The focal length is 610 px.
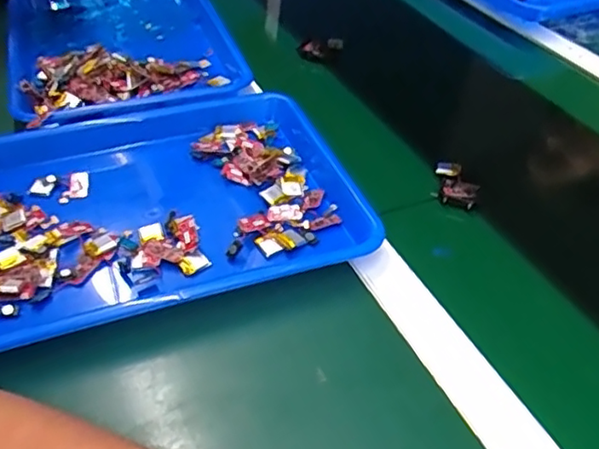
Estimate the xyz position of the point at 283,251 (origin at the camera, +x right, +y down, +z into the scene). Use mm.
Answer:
(-13, 21, 482)

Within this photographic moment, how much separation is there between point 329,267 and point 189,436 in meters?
0.168

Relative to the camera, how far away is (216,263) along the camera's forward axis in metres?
0.478

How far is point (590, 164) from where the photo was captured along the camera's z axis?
1.137m

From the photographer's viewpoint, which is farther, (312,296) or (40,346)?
(312,296)

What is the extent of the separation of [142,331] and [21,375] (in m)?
0.083

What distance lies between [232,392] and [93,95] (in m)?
0.369

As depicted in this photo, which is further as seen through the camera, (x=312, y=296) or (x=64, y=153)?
(x=64, y=153)

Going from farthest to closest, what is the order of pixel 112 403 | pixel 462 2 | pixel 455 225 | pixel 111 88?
1. pixel 462 2
2. pixel 111 88
3. pixel 455 225
4. pixel 112 403

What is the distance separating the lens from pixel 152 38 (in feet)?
2.516

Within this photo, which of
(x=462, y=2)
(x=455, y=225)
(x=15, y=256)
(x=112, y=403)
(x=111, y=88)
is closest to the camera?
(x=112, y=403)

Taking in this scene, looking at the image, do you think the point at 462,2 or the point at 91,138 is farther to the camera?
the point at 462,2

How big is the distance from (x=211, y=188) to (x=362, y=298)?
0.568ft

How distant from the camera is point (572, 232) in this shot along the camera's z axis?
1.220 m

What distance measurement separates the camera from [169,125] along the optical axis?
1.957ft

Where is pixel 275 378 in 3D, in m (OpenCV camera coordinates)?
(-0.016, 0.103, 0.412)

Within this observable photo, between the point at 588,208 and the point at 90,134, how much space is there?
97.0 cm

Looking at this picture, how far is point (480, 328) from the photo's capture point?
0.662 meters

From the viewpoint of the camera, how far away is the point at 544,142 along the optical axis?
117.8 centimetres

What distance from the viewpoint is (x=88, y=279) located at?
0.462 m

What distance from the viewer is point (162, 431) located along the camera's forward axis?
37.8 cm

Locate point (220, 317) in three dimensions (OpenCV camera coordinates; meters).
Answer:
(-0.058, 0.067, 0.446)

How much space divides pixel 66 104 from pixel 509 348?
1.725ft
